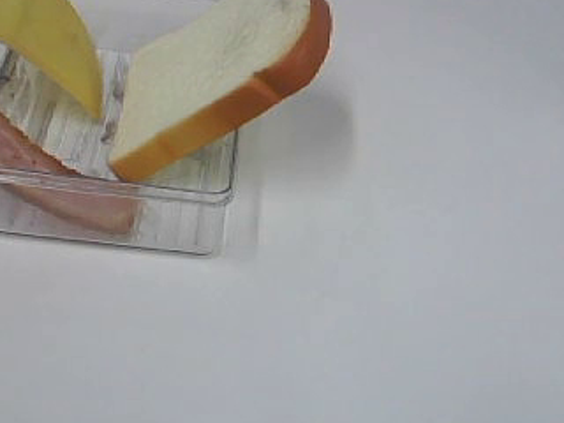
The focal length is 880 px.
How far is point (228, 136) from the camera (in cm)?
47.8
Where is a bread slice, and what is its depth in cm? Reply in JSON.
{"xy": [224, 71], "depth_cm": 44.7}
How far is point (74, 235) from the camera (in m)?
0.453
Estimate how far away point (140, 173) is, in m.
0.468
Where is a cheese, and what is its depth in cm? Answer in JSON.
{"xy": [48, 27], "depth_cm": 50.2}
